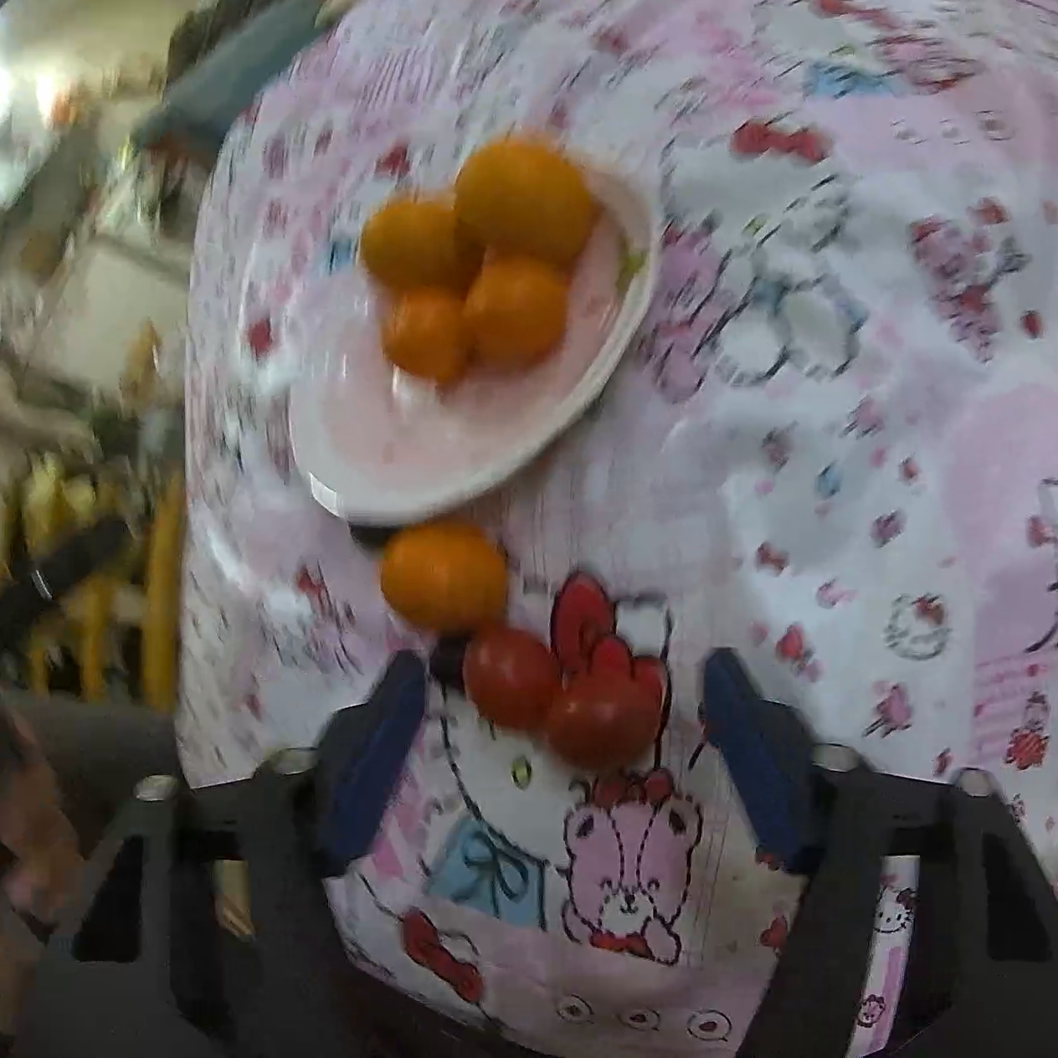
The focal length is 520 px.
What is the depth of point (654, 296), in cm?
17.8
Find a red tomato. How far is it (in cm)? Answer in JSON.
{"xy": [512, 678], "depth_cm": 15.1}
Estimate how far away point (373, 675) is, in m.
0.20
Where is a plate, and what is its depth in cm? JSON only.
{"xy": [387, 448], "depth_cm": 22.7}
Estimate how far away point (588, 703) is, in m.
0.14
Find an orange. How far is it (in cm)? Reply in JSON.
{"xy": [522, 198], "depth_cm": 17.0}
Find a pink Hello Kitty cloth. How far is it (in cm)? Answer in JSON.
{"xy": [917, 444], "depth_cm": 12.3}
